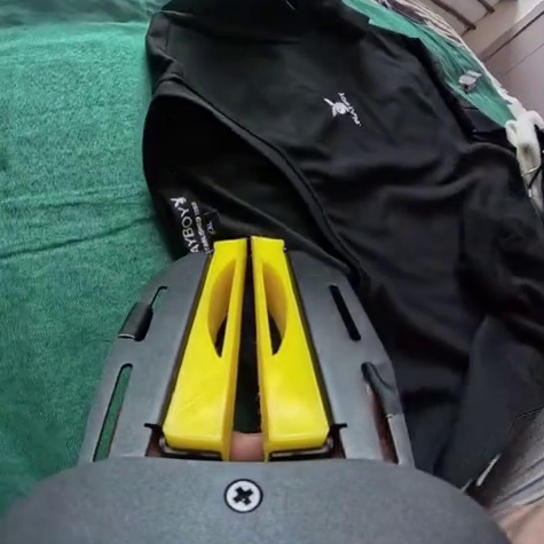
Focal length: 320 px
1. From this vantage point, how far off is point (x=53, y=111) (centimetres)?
18.6
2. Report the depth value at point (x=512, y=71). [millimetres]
1760
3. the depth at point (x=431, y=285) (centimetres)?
31.0
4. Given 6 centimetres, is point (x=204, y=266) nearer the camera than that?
No
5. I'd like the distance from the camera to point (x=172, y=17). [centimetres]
26.0
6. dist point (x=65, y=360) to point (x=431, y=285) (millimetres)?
320
